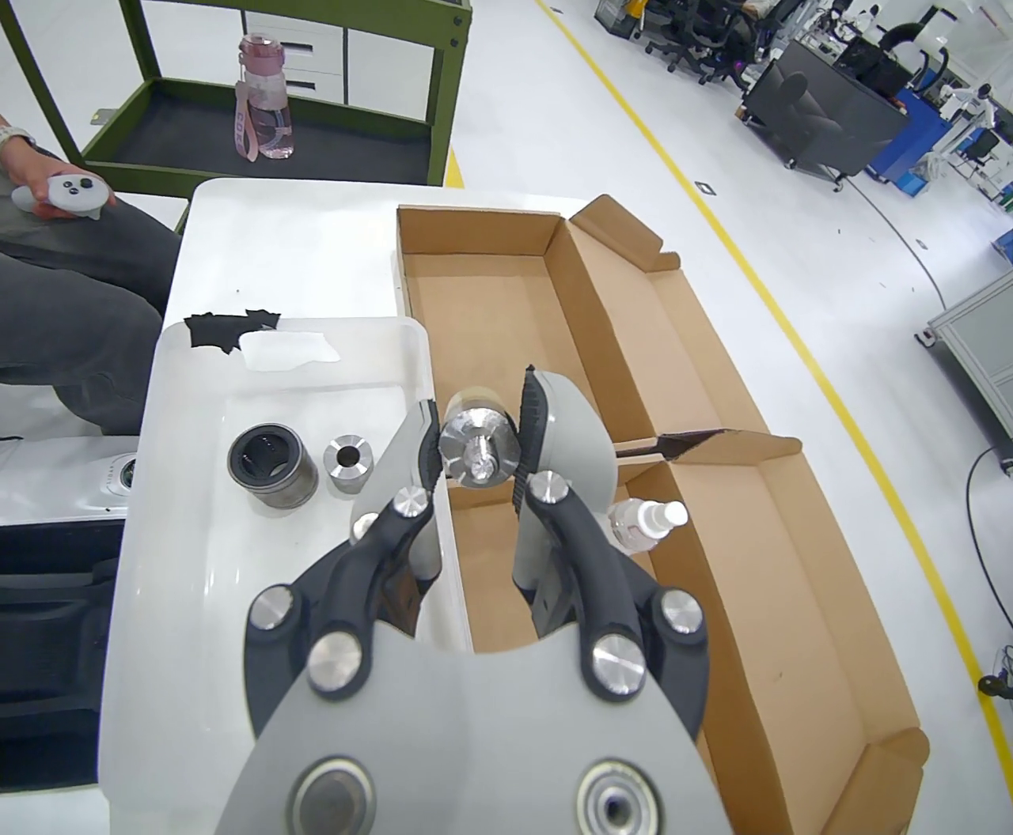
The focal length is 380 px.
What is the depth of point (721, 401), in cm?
51.3
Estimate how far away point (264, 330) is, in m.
0.30
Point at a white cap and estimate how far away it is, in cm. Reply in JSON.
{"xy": [655, 517], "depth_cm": 25.3}
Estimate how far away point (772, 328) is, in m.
1.62
